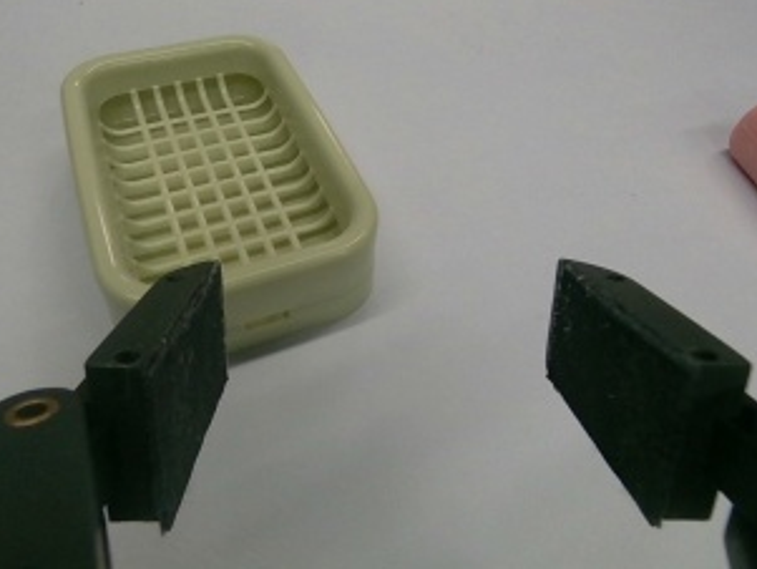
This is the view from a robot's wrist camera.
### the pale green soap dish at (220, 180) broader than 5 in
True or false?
false

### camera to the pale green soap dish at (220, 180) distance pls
That's 7.8 in.

